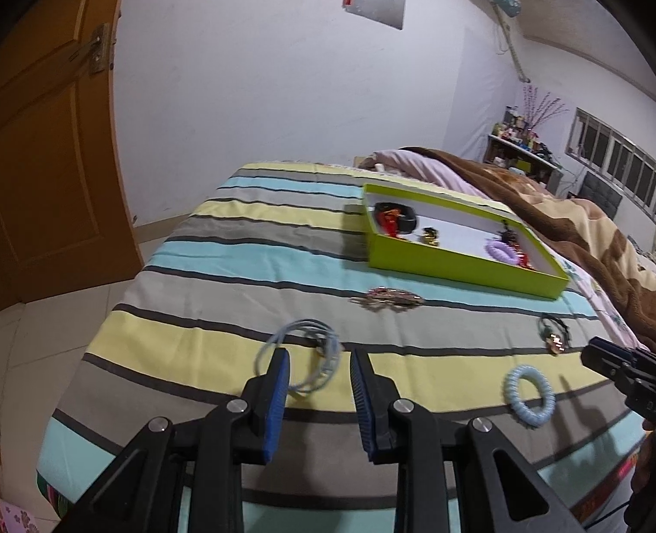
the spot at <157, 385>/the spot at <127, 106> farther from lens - The spot at <127, 106>
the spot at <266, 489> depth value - 9.0 cm
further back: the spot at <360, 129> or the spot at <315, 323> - The spot at <360, 129>
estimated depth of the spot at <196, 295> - 18.6 cm
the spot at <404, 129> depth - 150.2 cm
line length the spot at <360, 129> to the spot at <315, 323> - 146.3 cm
